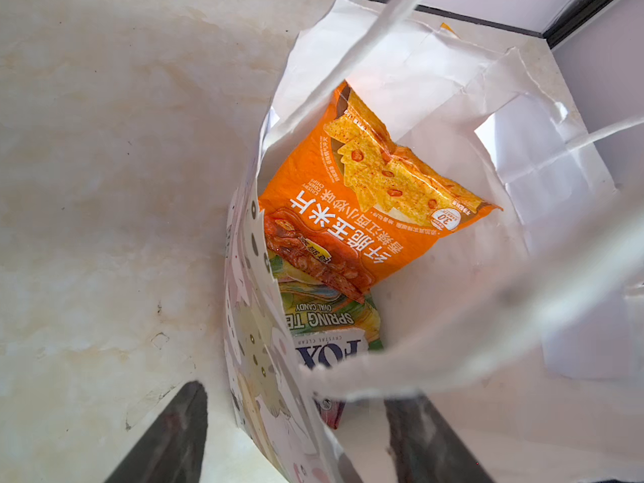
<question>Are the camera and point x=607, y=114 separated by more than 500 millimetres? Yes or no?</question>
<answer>Yes</answer>
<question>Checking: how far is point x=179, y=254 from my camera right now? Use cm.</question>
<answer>33.8 centimetres</answer>
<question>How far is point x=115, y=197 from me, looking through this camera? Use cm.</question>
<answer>32.5 centimetres</answer>
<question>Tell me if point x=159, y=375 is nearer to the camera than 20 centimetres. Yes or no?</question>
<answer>No</answer>
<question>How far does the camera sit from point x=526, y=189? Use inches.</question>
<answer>8.5 inches</answer>
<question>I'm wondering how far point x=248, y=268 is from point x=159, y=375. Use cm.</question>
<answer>24.4 centimetres</answer>
